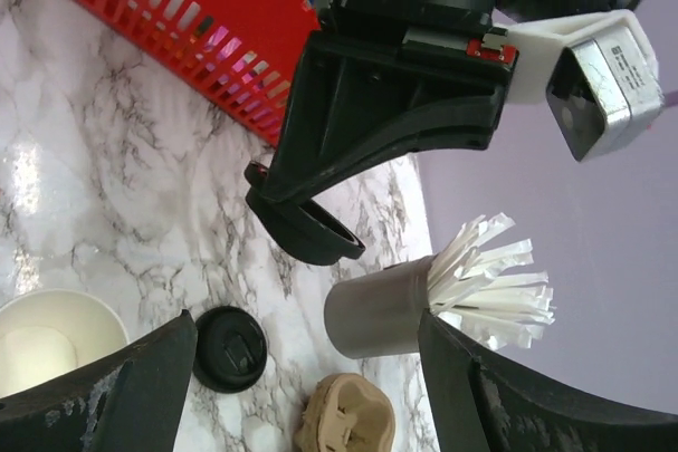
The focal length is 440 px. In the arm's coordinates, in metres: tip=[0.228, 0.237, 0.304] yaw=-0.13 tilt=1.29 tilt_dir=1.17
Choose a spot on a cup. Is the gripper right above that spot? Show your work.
Cup: pixel (46, 334)
Going straight down, the gripper lands at: (71, 378)
Error right in the picture ≈ -0.024 m
Error up in the picture ≈ 0.033 m
Picture right, in the arm's axes = (cos(yaw), sin(yaw)) = (cos(-0.13), sin(-0.13)) = (0.992, -0.130)
Picture up, in the arm's axes = (-sin(yaw), cos(yaw)) = (0.130, 0.992)
Move = error right · picture right + error up · picture up = -0.024 · (0.992, -0.130) + 0.033 · (0.130, 0.992) = (-0.020, 0.036) m
Target = tip + move = (0.228, 0.237) + (-0.020, 0.036) = (0.208, 0.273) m
Length of the move = √((-0.020)² + 0.036²) = 0.041 m
Lined up (within 0.02 m)? 0.041 ≥ 0.02, so no
